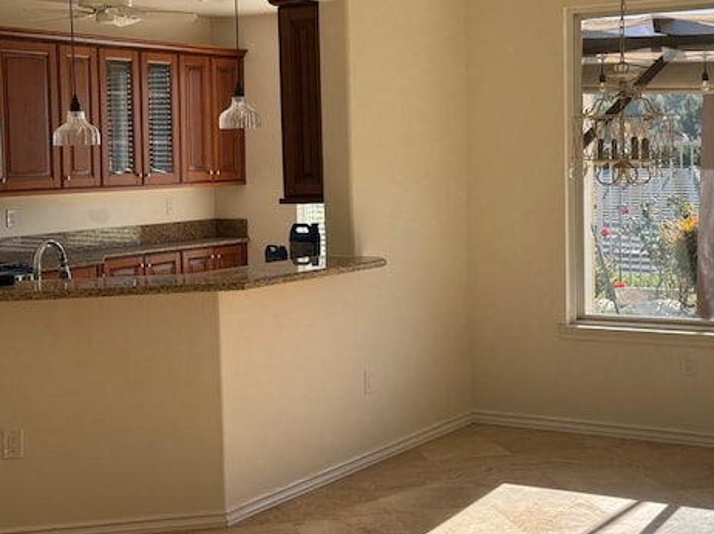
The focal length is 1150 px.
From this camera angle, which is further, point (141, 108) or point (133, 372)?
point (141, 108)

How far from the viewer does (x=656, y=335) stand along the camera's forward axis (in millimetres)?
5921

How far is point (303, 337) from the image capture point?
5.16 metres

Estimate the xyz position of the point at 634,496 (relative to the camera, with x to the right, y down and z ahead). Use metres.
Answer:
(1.21, 1.00, 5.04)

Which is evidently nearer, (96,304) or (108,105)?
(96,304)

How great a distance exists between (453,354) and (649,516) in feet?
5.80

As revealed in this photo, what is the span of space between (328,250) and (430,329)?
856 millimetres

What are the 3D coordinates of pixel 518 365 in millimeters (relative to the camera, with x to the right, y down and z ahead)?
(887, 538, 6321)

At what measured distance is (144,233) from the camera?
26.8 feet

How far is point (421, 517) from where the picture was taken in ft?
15.8

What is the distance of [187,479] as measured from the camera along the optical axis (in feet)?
15.5

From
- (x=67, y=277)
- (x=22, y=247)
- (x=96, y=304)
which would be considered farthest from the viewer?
(x=22, y=247)

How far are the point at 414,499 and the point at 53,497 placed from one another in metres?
1.54

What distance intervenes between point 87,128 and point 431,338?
6.98ft

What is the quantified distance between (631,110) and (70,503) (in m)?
3.64

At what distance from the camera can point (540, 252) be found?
620cm

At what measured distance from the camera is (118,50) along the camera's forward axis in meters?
7.46

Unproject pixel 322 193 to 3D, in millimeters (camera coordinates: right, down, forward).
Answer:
(-171, -361, 5645)

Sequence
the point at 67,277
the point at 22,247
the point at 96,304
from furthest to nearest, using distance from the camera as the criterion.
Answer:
the point at 22,247 → the point at 67,277 → the point at 96,304

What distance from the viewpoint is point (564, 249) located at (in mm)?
6117

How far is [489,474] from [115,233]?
363 cm

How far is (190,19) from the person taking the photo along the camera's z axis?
752 centimetres

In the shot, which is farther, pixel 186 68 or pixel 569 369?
pixel 186 68
